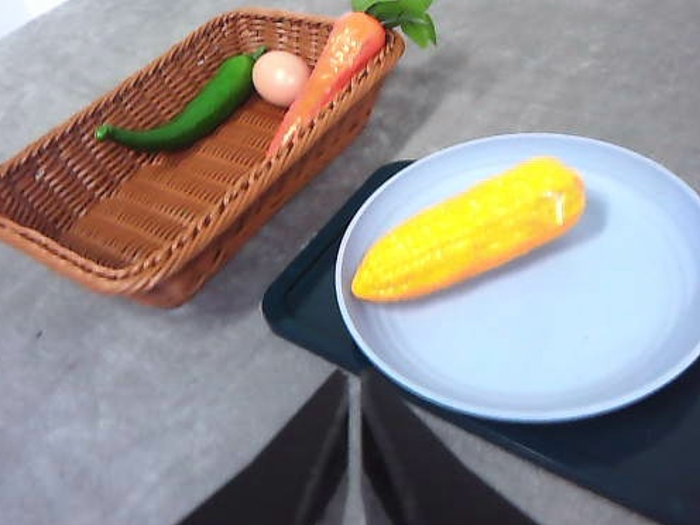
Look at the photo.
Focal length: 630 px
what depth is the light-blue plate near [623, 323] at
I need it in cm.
About 32.2 cm
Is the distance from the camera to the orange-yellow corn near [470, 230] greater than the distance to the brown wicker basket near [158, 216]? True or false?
False
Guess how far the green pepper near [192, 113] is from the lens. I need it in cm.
About 49.9 cm
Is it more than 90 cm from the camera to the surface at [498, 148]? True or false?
False
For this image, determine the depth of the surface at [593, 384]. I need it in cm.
About 30.2 cm
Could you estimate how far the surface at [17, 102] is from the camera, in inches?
About 25.8 in
